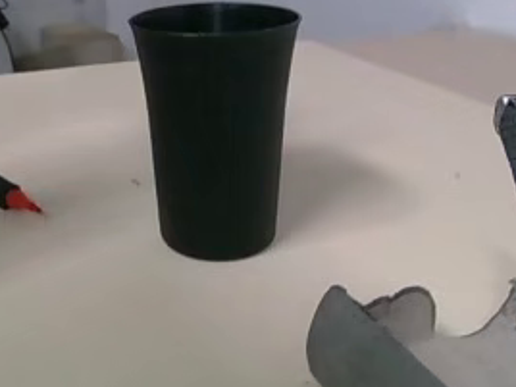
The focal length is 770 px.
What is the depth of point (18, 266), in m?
0.373
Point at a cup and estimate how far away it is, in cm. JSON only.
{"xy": [216, 193], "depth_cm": 36.1}
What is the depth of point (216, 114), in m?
0.346
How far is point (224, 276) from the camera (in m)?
0.359
